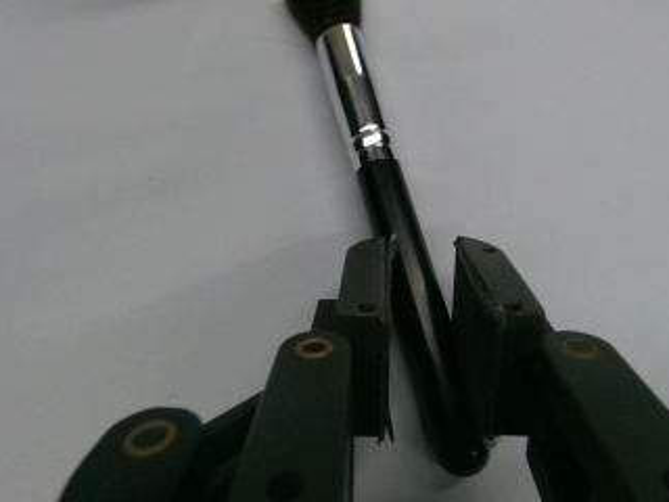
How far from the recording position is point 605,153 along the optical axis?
12.4 centimetres

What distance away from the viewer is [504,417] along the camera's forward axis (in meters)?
0.072

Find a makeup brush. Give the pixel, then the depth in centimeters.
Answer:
[381, 176], 9.9 centimeters

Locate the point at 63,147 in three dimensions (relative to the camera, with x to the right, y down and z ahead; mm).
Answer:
(-72, -28, 126)

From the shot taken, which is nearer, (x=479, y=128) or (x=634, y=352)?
(x=634, y=352)

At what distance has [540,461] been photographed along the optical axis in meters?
0.068

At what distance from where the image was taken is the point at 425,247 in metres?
0.094

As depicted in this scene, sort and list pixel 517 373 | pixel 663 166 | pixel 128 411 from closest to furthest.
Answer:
1. pixel 517 373
2. pixel 128 411
3. pixel 663 166

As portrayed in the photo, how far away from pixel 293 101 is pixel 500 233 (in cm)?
6.9

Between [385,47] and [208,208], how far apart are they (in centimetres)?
7.4

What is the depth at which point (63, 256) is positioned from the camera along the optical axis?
0.373 feet

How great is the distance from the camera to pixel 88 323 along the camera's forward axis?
10.7 centimetres

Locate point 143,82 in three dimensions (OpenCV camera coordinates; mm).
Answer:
(-55, -49, 135)

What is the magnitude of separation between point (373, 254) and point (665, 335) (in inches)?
3.04

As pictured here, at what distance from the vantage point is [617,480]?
0.150ft

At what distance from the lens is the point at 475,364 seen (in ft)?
0.254

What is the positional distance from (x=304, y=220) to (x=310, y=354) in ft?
0.178

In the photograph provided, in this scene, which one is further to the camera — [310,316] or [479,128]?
[479,128]
